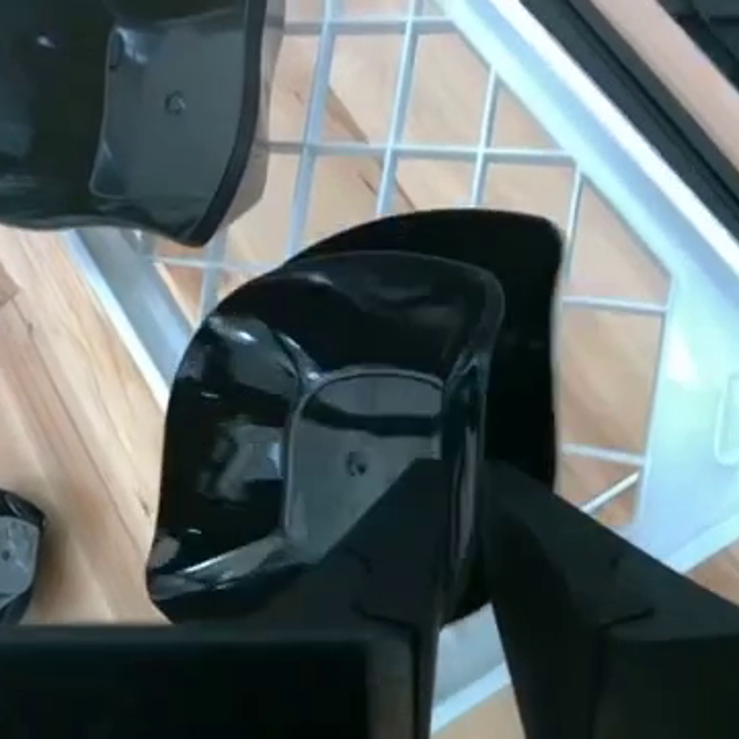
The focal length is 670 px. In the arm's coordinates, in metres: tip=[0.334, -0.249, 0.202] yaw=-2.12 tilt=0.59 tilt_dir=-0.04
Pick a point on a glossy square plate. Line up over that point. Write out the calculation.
Glossy square plate: pixel (327, 444)
Going straight down, the gripper lands at: (563, 477)
Gap right in the image ≈ -0.024 m
Gap up in the image ≈ 0.007 m
Image right, in the arm's axes = (cos(yaw), sin(yaw)) = (cos(-2.12), sin(-2.12)) = (-0.522, -0.853)
Image up, in the arm's axes = (-sin(yaw), cos(yaw)) = (0.853, -0.522)
Move = gap right × image right + gap up × image up = -0.024 × (-0.522, -0.853) + 0.007 × (0.853, -0.522) = (0.018, 0.017) m
New position = tip + move = (0.334, -0.249) + (0.018, 0.017) = (0.352, -0.232) m
Distance to move = √(0.018² + 0.017²) = 0.025 m
Already lined up (within 0.02 m)? 0.025 ≥ 0.02, so no
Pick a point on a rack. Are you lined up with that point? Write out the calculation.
Rack: pixel (707, 444)
Going straight down, the gripper lands at: (563, 477)
Gap right in the image ≈ 0.044 m
Gap up in the image ≈ 0.009 m
Image right, in the arm's axes = (cos(yaw), sin(yaw)) = (cos(-2.12), sin(-2.12)) = (-0.522, -0.853)
Image up, in the arm's axes = (-sin(yaw), cos(yaw)) = (0.853, -0.522)
Move = gap right × image right + gap up × image up = 0.044 × (-0.522, -0.853) + 0.009 × (0.853, -0.522) = (-0.015, -0.042) m
New position = tip + move = (0.334, -0.249) + (-0.015, -0.042) = (0.319, -0.291) m
Distance to move = √((-0.015)² + (-0.042)²) = 0.045 m
Lined up (within 0.02 m)? 0.045 ≥ 0.02, so no
